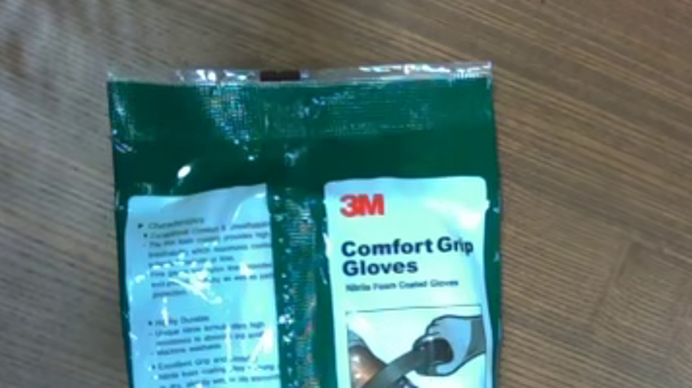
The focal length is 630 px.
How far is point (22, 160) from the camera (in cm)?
22.8
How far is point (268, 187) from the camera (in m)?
0.227
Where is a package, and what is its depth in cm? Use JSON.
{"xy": [309, 187], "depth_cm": 22.9}
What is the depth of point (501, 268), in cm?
25.0
